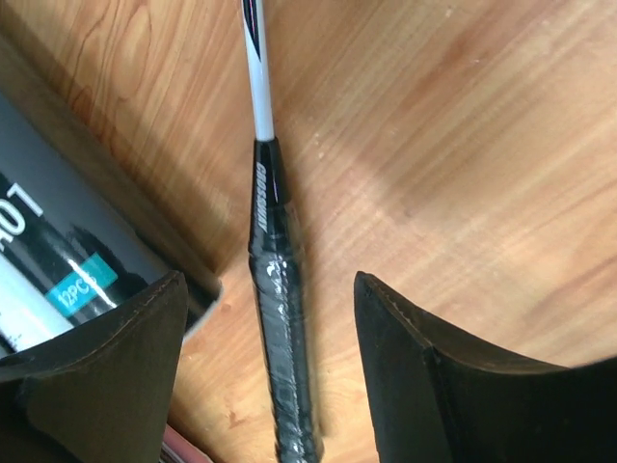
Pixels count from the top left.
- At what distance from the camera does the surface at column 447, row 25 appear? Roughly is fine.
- 131 millimetres
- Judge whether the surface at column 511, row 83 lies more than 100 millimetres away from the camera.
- yes
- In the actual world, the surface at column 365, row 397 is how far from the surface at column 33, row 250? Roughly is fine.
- 186 millimetres
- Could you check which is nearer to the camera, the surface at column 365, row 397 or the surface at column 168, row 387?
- the surface at column 168, row 387
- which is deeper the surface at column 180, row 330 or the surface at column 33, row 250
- the surface at column 33, row 250
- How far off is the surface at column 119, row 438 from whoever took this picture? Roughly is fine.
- 82 millimetres
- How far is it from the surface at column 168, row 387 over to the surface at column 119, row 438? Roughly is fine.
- 37 millimetres
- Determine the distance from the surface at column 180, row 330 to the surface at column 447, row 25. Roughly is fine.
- 129 millimetres
